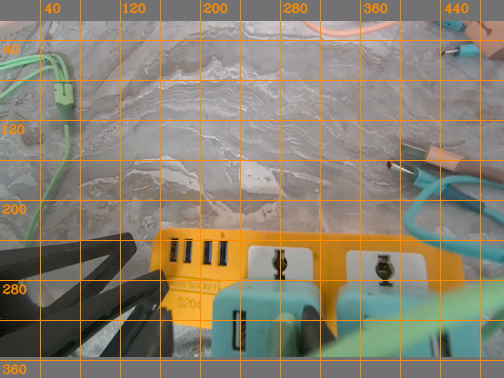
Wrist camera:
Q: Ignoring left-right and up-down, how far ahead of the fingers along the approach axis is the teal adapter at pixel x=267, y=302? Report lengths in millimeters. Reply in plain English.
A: 6 millimetres in the pointing direction.
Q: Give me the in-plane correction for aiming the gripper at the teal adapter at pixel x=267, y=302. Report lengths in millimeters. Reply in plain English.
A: Shift it 9 millimetres right and 2 millimetres up.
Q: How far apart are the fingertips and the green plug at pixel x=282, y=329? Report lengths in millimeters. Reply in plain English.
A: Distance is 14 millimetres.
